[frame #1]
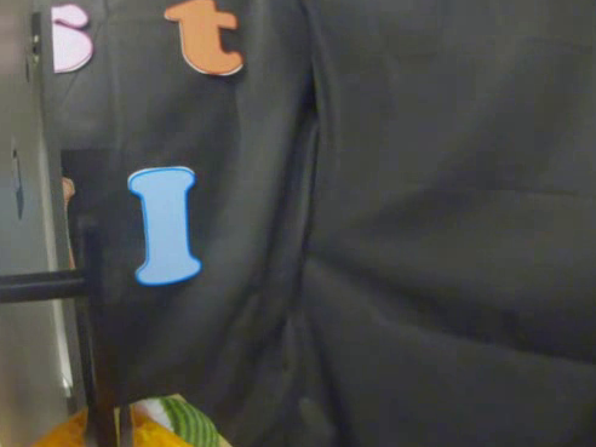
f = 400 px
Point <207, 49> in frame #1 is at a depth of 36.1 in.
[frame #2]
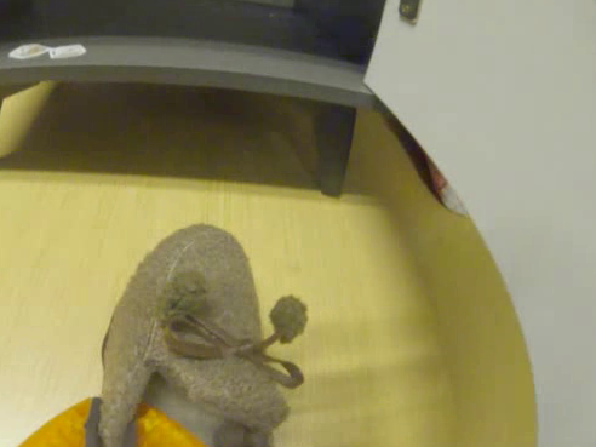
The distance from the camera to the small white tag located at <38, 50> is 9.0 in.
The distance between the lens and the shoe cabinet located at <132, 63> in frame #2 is 9.2 in.
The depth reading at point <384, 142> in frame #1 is 36.6 in.
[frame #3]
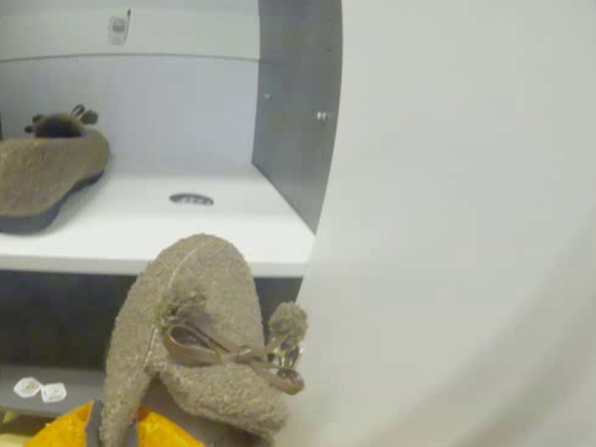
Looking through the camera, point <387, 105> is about 9.3 in away.
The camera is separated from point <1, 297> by 15.6 in.
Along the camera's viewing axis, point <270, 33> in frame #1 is 39.1 in out.
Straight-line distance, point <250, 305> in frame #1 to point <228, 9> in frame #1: 36.5 in.
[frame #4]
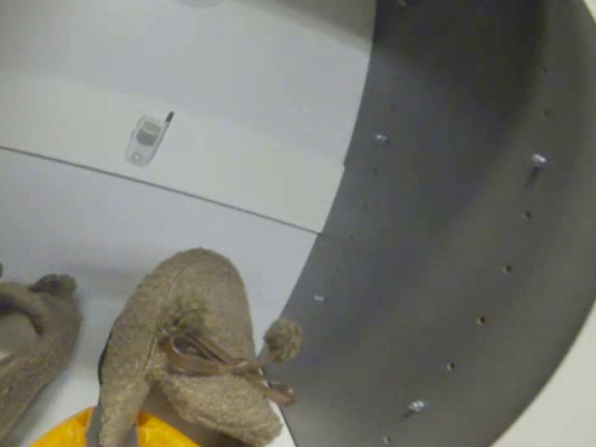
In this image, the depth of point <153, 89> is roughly 11.9 in.
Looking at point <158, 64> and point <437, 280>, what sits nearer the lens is point <437, 280>.
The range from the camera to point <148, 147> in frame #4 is 12.1 in.
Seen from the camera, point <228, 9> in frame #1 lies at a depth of 37.3 in.
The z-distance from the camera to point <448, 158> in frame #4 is 9.9 in.
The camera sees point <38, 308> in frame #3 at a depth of 16.6 in.
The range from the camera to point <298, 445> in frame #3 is 11.7 in.
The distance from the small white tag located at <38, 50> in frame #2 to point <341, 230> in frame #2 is 11.7 in.
